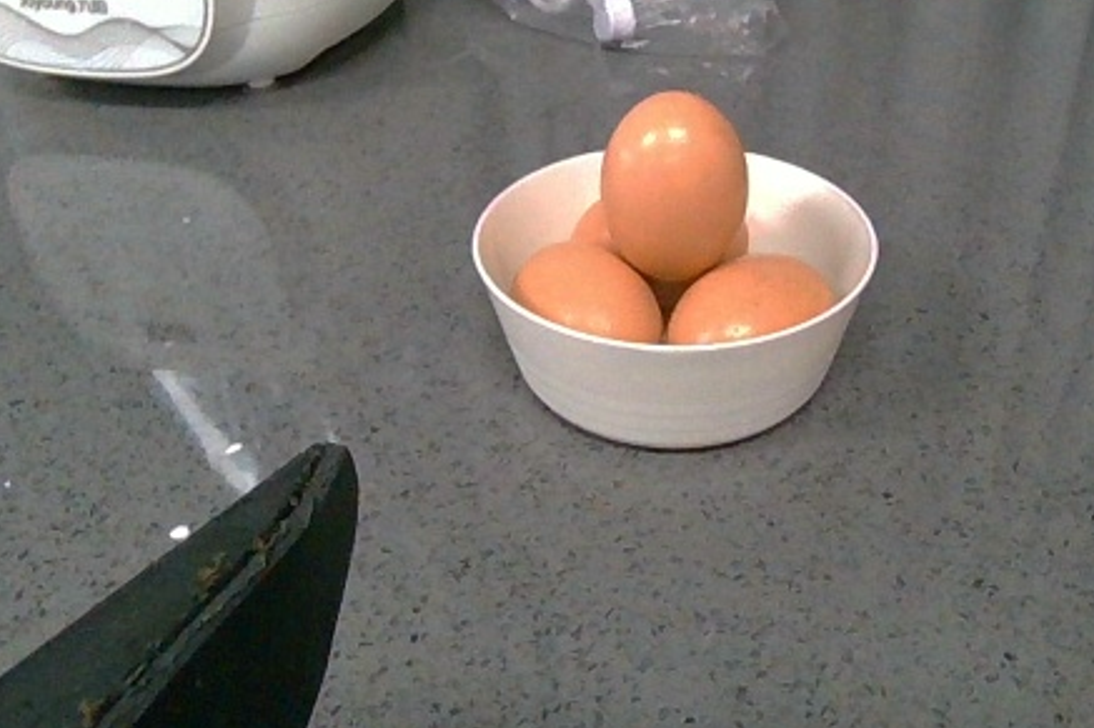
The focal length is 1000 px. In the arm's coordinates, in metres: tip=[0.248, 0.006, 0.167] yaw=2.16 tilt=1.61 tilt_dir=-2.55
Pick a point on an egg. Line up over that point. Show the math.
Egg: pixel (677, 183)
Where the gripper would land: below the image
Offset right in the image ≈ -0.006 m
Offset up in the image ≈ 0.177 m
Image right, in the arm's axes = (cos(yaw), sin(yaw)) = (cos(2.16), sin(2.16)) = (-0.556, 0.831)
Image up, in the arm's axes = (-sin(yaw), cos(yaw)) = (-0.831, -0.556)
Move = offset right × image right + offset up × image up = -0.006 × (-0.556, 0.831) + 0.177 × (-0.831, -0.556) = (-0.144, -0.103) m
Goal = tip + move = (0.248, 0.006) + (-0.144, -0.103) = (0.104, -0.097) m
Distance to move = √((-0.144)² + (-0.103)²) = 0.177 m
Already lined up (within 0.02 m)? 0.177 ≥ 0.02, so no
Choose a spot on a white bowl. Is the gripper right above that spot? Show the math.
White bowl: pixel (677, 386)
Where the gripper would land: below the image
Offset right in the image ≈ -0.006 m
Offset up in the image ≈ 0.134 m
Image right, in the arm's axes = (cos(yaw), sin(yaw)) = (cos(2.16), sin(2.16)) = (-0.556, 0.831)
Image up, in the arm's axes = (-sin(yaw), cos(yaw)) = (-0.831, -0.556)
Move = offset right × image right + offset up × image up = -0.006 × (-0.556, 0.831) + 0.134 × (-0.831, -0.556) = (-0.108, -0.079) m
Goal = tip + move = (0.248, 0.006) + (-0.108, -0.079) = (0.140, -0.073) m
Distance to move = √((-0.108)² + (-0.079)²) = 0.134 m
Lined up (within 0.02 m)? 0.134 ≥ 0.02, so no
